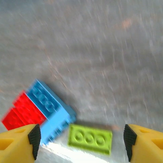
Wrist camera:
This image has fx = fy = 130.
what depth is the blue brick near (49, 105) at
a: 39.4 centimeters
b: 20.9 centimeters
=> b
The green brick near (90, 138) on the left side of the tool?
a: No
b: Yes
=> a
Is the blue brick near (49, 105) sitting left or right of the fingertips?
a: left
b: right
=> a
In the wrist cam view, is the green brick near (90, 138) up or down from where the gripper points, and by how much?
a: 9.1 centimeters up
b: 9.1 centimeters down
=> b
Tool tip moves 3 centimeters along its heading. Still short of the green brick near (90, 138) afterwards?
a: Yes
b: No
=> a
